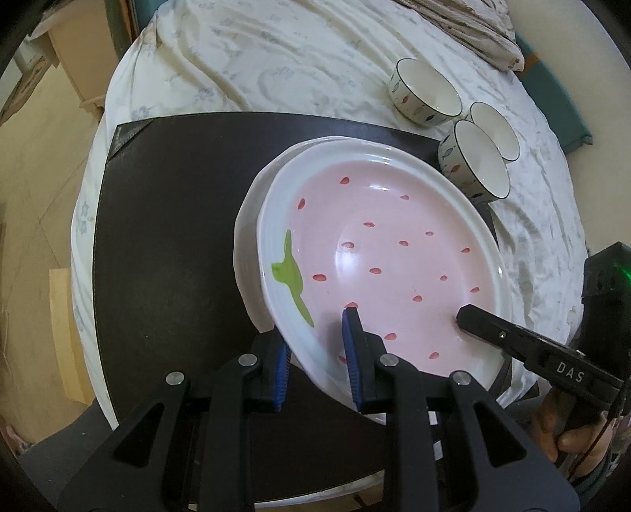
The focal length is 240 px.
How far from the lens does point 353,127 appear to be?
0.248 m

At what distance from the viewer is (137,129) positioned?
0.171 metres

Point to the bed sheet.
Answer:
(295,67)

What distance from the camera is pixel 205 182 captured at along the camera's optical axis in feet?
0.612

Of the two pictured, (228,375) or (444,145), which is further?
(444,145)

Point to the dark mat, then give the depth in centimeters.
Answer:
[170, 221], 17.2 centimeters

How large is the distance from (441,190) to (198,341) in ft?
0.770

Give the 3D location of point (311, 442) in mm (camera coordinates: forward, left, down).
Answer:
(171, 5, 172)

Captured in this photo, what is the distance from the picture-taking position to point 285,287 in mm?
113

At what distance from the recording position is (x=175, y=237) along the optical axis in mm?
171

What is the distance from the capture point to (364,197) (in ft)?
0.553

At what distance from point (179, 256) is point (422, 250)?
0.192m

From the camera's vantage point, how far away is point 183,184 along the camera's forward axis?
180 millimetres

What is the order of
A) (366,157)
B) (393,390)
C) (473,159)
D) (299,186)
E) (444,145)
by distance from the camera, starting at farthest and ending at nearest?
(473,159), (444,145), (366,157), (299,186), (393,390)

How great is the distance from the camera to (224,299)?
0.575ft

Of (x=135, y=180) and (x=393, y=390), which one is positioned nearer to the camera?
(x=393, y=390)

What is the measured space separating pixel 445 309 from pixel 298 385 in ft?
0.434

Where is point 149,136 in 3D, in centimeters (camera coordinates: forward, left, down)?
(17.5, 16.4, -11.5)

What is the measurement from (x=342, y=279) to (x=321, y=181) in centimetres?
6.1

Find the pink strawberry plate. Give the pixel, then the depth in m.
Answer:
(378, 268), 0.159 m
